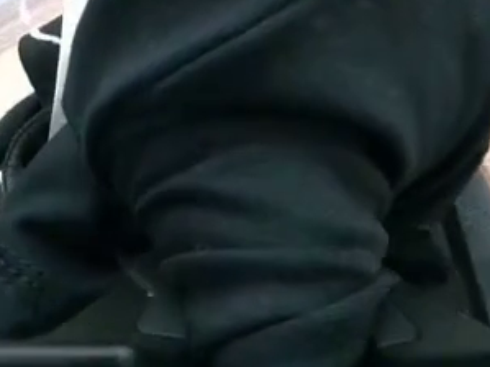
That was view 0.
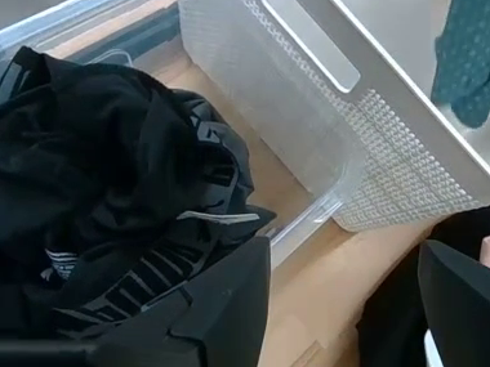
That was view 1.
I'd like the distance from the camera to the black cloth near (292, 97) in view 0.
Maybe 8.0 centimetres.
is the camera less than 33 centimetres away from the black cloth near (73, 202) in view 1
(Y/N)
Y.
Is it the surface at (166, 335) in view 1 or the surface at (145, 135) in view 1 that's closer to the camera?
the surface at (166, 335) in view 1
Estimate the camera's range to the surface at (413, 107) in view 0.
Somewhere near 8.9 centimetres.
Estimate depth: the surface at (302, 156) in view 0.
Roughly 8.1 centimetres from the viewpoint.
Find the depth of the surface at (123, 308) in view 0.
The camera is 6.5 centimetres from the surface at (123, 308) in view 0.
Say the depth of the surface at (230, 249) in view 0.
Approximately 7.3 centimetres.
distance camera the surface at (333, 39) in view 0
It's 8.0 centimetres away.
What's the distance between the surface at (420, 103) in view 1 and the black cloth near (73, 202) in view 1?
Around 17.6 centimetres, point to point.
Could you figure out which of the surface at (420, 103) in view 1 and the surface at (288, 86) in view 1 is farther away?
The surface at (288, 86) in view 1, I'd say.
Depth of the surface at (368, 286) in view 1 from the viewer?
The depth is 38.4 centimetres.
